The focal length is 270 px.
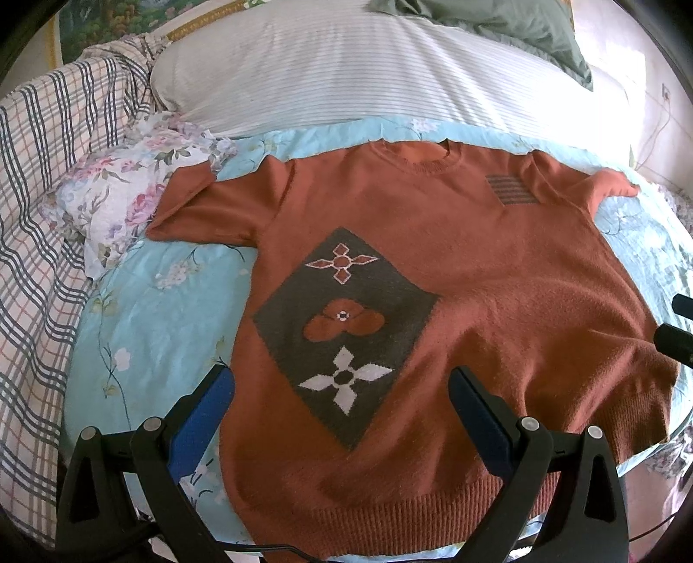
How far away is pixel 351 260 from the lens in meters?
0.298

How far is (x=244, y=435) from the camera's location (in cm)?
18.0

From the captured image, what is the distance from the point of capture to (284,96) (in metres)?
0.481

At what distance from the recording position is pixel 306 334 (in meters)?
0.242

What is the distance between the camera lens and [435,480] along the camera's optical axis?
14.5 centimetres

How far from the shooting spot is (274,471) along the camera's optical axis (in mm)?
161

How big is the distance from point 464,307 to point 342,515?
20.6 centimetres

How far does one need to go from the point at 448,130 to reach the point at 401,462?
612mm

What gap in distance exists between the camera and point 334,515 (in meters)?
0.138

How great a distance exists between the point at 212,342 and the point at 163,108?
69.0 centimetres

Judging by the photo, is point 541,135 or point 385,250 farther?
point 541,135

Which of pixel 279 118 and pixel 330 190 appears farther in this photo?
pixel 279 118

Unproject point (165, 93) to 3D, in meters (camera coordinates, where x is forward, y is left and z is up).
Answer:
(0.435, 0.454, 0.510)

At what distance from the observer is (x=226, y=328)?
0.829 ft

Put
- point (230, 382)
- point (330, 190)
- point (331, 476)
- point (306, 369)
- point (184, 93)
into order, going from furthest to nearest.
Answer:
point (184, 93)
point (330, 190)
point (306, 369)
point (331, 476)
point (230, 382)

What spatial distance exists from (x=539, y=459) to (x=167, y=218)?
55.1 cm

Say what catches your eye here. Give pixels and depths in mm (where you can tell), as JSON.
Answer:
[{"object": "rust-orange knit sweater", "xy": [497, 277], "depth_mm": 254}, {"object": "green pillow", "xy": [497, 26]}, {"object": "floral cloth", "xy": [116, 199]}, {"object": "plaid blanket", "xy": [39, 195]}, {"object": "light blue floral bedsheet", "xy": [143, 328], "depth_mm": 260}, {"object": "white striped duvet", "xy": [368, 73], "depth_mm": 434}]

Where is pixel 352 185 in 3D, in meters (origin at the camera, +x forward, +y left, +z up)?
(0.391, -0.018, 0.161)
